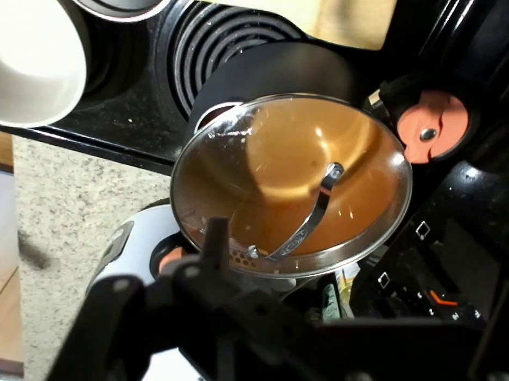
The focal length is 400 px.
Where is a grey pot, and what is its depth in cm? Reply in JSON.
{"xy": [278, 69], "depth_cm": 35.5}
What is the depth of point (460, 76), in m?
0.418
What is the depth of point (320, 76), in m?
0.354
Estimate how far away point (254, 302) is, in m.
0.094
